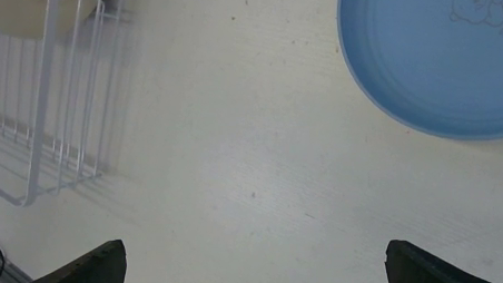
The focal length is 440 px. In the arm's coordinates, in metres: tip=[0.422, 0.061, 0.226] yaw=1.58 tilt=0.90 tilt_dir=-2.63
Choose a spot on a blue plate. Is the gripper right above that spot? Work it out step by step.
Blue plate: pixel (474, 12)
Going straight down, the gripper lands at: (409, 189)
Error right in the image ≈ 0.046 m
Error up in the image ≈ 0.128 m
Image right, in the arm's axes = (cos(yaw), sin(yaw)) = (cos(1.58), sin(1.58)) = (-0.009, 1.000)
Image up, in the arm's axes = (-sin(yaw), cos(yaw)) = (-1.000, -0.009)
Move = error right · image right + error up · image up = 0.046 · (-0.009, 1.000) + 0.128 · (-1.000, -0.009) = (-0.128, 0.045) m
Goal = tip + move = (0.422, 0.061) + (-0.128, 0.045) = (0.294, 0.106) m
Distance to move = √((-0.128)² + 0.045²) = 0.136 m
Lined up (within 0.02 m)? 0.136 ≥ 0.02, so no
